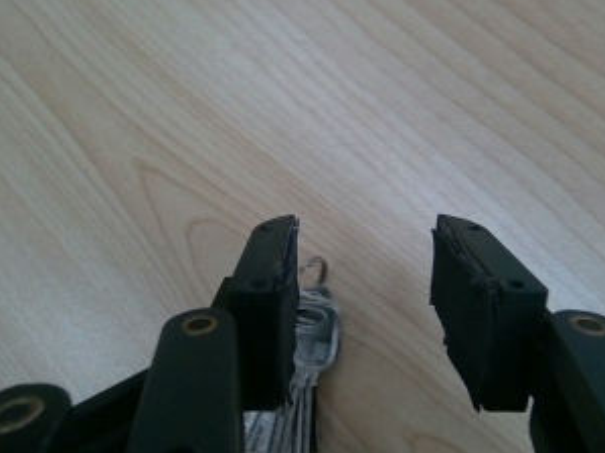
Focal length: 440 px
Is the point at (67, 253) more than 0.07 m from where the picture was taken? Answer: yes
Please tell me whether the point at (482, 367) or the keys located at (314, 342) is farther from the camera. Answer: the keys located at (314, 342)
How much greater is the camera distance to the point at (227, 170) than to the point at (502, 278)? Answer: 0.083 m
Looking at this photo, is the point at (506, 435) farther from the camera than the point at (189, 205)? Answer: no
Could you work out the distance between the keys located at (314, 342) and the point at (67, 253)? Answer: 0.094 m
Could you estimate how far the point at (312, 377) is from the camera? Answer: 0.138 m
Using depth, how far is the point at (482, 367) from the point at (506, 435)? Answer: 0.072 m
